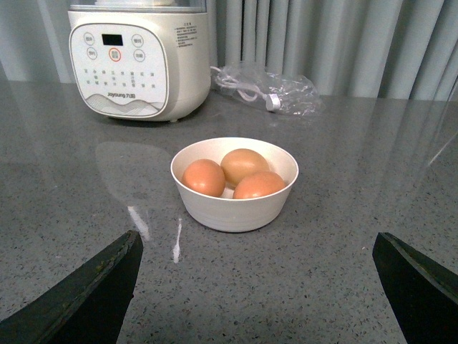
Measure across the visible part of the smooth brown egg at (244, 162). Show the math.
Physical span ≈ 4.1 cm
Opposite edges: (224, 172), (261, 155)
Span in pixels = √((261 − 224)² + (172 − 155)²) = 41 px
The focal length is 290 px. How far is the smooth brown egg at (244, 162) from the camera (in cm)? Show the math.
Depth = focal length × physical span ÷ span in pixels = 290 × 4.1 ÷ 41 = 29.0 cm
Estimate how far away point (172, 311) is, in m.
0.187
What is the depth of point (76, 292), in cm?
6.9
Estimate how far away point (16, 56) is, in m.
0.716
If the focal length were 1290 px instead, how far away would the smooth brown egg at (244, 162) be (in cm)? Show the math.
Depth = focal length × physical span ÷ span in pixels = 1290 × 4.1 ÷ 41 = 129.0 cm
